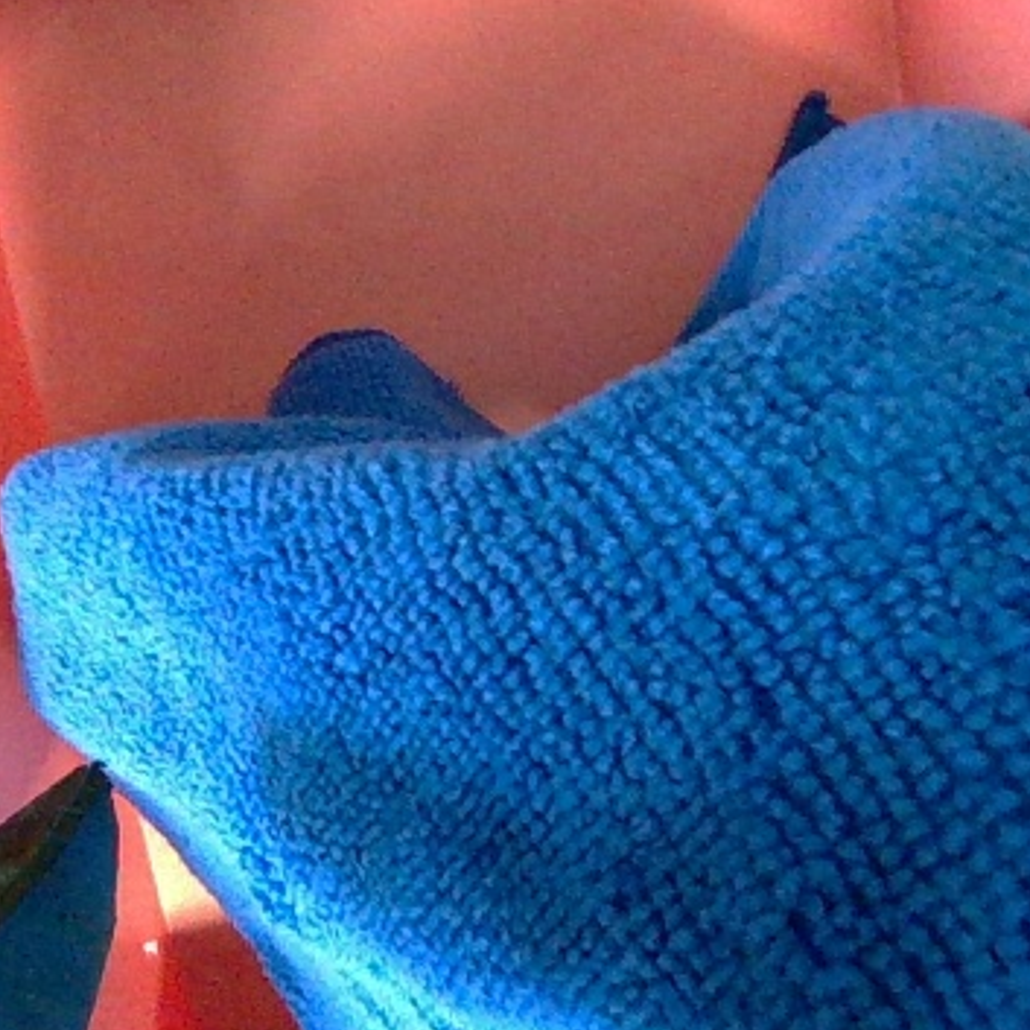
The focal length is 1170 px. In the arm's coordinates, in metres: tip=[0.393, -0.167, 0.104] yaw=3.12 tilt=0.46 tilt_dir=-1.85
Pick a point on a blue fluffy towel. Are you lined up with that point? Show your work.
Blue fluffy towel: pixel (838, 704)
Going straight down, the gripper lands at: (576, 806)
Gap right in the picture ≈ 0.009 m
Gap up in the picture ≈ 0.016 m
Picture right, in the arm's axes = (cos(yaw), sin(yaw)) = (cos(3.12), sin(3.12)) = (-1.000, 0.022)
Picture up, in the arm's axes = (-sin(yaw), cos(yaw)) = (-0.022, -1.000)
Move = gap right × picture right + gap up × picture up = 0.009 × (-1.000, 0.022) + 0.016 × (-0.022, -1.000) = (-0.009, -0.016) m
Goal = tip + move = (0.393, -0.167) + (-0.009, -0.016) = (0.384, -0.183) m
Length of the move = √((-0.009)² + (-0.016)²) = 0.018 m
Lined up (within 0.02 m)? 0.018 < 0.02, so yes
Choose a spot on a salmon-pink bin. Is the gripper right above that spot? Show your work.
Salmon-pink bin: pixel (424, 121)
Going straight down, the gripper lands at: (576, 806)
Gap right in the picture ≈ -0.001 m
Gap up in the picture ≈ 0.104 m
Picture right, in the arm's axes = (cos(yaw), sin(yaw)) = (cos(3.12), sin(3.12)) = (-1.000, 0.022)
Picture up, in the arm's axes = (-sin(yaw), cos(yaw)) = (-0.022, -1.000)
Move = gap right × picture right + gap up × picture up = -0.001 × (-1.000, 0.022) + 0.104 × (-0.022, -1.000) = (-0.001, -0.104) m
Goal = tip + move = (0.393, -0.167) + (-0.001, -0.104) = (0.392, -0.271) m
Length of the move = √((-0.001)² + (-0.104)²) = 0.104 m
Lined up (within 0.02 m)? 0.104 ≥ 0.02, so no
